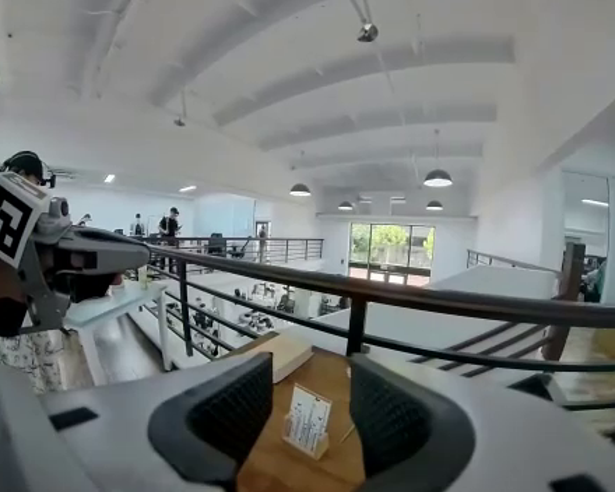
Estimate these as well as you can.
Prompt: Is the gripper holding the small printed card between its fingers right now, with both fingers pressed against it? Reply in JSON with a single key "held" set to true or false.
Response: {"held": false}

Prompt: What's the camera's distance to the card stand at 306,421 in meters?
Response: 0.36 m

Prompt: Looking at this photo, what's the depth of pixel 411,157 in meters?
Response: 4.70 m

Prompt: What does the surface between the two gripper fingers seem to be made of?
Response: It seems to be made of brown wood.

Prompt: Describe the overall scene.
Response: The view is from an upper level of a bright, white-walled building with a curved ceiling and hanging lamps, looking over a dark railing to a busy floor below. Two dark gripper fingers are in the foreground above a wooden surface with a small printed card on it. A few people are on the upper level to the left, and large windows at the far end show greenery outside.

